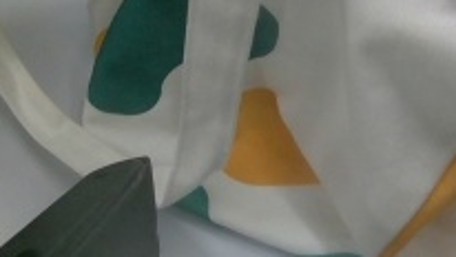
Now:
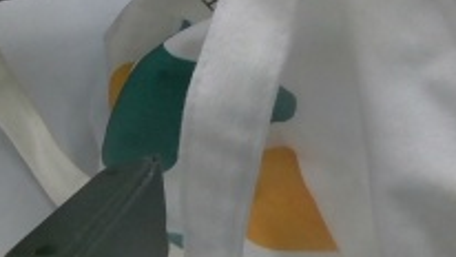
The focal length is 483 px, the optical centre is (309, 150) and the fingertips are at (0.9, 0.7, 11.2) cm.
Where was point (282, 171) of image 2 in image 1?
[261, 113]
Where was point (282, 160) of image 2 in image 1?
[261, 103]
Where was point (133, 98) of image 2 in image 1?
[121, 28]
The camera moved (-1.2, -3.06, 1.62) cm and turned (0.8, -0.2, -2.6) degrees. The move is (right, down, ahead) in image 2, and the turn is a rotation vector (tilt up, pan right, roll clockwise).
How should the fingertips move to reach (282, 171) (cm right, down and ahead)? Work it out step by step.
In image 1: (261, 113)
Lens distortion: small
Corrected for the turn = (261, 113) rotated by (-0.8, 0.2, 2.6) degrees = (264, 118)
Parallax in y = 118 - 171 = -53 px
Pixels from centre = 118 - 150 = -32 px
Depth = (focal length * move down - pixels from centre * move ahead) / parallax = (483 * (-3.06) - (-32) * 1.62) / (-53) = (-1477.98 - (-51.84)) / (-53) = -1426.14 / (-53) = 26.9 cm
Right of the camera = (x - centre x) * depth / focal length = (282 - 309) * 26.9 / 483 = -1.5 cm
Down from the camera = (y - centre y) * depth / focal length = (171 - 150) * 26.9 / 483 = 1.2 cm
Offset = (right, down, depth) - fingertips = (-1.5, 1.2, 26.9) - (0.9, 0.7, 11.2) = (-2.4, 0.5, 15.7) cm
Is that point where the fingertips would close? no
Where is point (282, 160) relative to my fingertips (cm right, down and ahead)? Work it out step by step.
In image 1: (261, 103)
Lens distortion: small
Corrected for the turn = (261, 103) rotated by (-0.8, 0.2, 2.6) degrees = (265, 108)
Parallax in y = 108 - 160 = -52 px
Pixels from centre = 108 - 150 = -42 px
Depth = (focal length * move down - pixels from centre * move ahead) / parallax = (483 * (-3.06) - (-42) * 1.62) / (-52) = (-1477.98 - (-68.04)) / (-52) = -1409.94 / (-52) = 27.1 cm
Right of the camera = (x - centre x) * depth / focal length = (282 - 309) * 27.1 / 483 = -1.5 cm
Down from the camera = (y - centre y) * depth / focal length = (160 - 150) * 27.1 / 483 = 0.6 cm
Offset = (right, down, depth) - fingertips = (-1.5, 0.6, 27.1) - (0.9, 0.7, 11.2) = (-2.4, -0.1, 15.9) cm
Is that point where the fingertips would close? no
